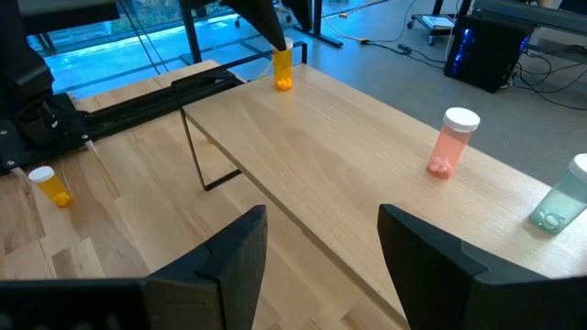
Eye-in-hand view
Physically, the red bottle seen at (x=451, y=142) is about 6.7 centimetres in length.
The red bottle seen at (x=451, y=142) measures 2.4 centimetres across.
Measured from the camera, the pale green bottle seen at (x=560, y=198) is 21.7 centimetres away.
